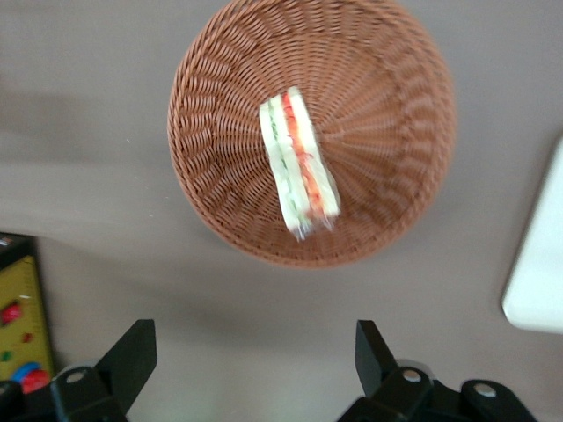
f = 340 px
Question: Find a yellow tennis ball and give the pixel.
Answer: Not visible

Question: I want to know how far the basket seen at <386, 105> is from the spot at pixel <498, 404>.
Answer: Roughly 13.3 inches

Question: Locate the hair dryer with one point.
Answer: Hair dryer not visible

Question: I'm checking: the spot at pixel <442, 140> further than 20 inches from the camera? Answer yes or no.
Answer: No

Question: Locate a sandwich and estimate the distance from the camera (inches).
Answer: <297, 164>, 12.6 inches

